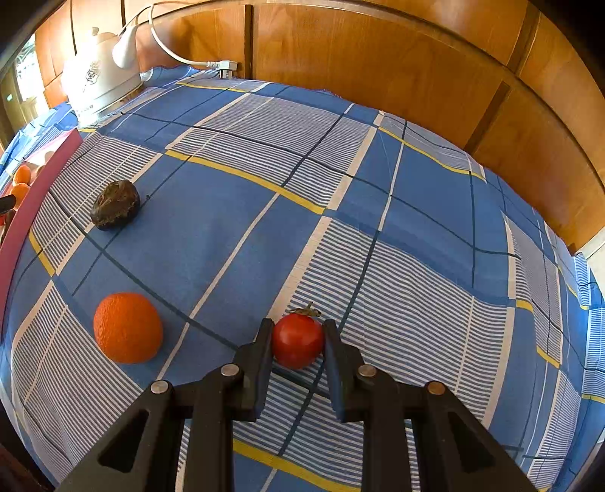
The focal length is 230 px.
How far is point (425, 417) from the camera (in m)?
0.055
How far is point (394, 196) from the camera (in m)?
0.179
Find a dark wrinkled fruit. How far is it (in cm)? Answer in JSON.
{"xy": [116, 205], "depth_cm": 12.7}
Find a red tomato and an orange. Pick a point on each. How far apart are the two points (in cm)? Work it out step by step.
Red tomato: at (297, 333), depth ≈ 10.1 cm
Orange: at (127, 323), depth ≈ 8.3 cm
Offset across the image ≈ 7.8 cm
Depth offset = 10.1 − 8.3 = 1.8 cm
Straight-line distance = √(offset across the image² + depth offset²) = √(7.8² + 1.8²) = 8.0 cm
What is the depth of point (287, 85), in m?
0.269
